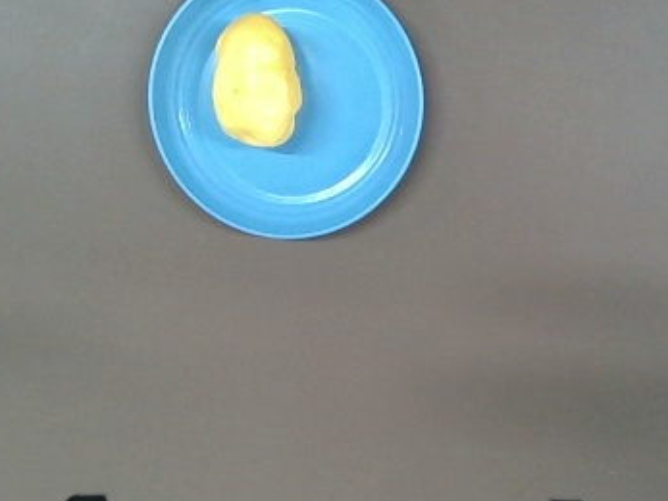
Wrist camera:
How far from the camera would you say the spot at pixel x=434, y=128 is? 0.565 m
Looking at this photo, what's the depth of the potato at x=255, y=81? 0.514 m
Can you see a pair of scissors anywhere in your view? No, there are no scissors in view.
How much distance separates the camera from the spot at pixel x=539, y=299? 0.587 m
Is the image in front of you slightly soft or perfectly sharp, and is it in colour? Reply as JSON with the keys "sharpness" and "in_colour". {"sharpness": "slightly soft", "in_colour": true}
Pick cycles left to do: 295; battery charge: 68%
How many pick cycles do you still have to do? 295 pick cycles
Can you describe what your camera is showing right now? A lumpy yellow object that looks like a potato sits on a round blue plate on a plain grey-brown surface.
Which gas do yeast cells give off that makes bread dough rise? Carbon dioxide
